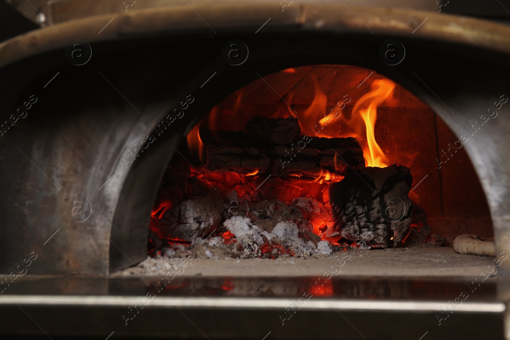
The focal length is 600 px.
Q1. Report the depth value at the burning firewood at <282, 155>.
A1. 85.8 cm

Q2. how much farther is the orange flame at <371, 119> compared to the point at <377, 31>
A2. 43.0 cm

Q3. How far is the burning firewood at <282, 155> to the arched oven mouth at <316, 176>?
A3. 6.1 cm

Q4. Relative to the camera, is the arched oven mouth farther off than the point at <24, 181>? Answer yes or no.
A4. yes

Q5. Give me the depth of the point at <35, 168>.
A5. 66.8 cm

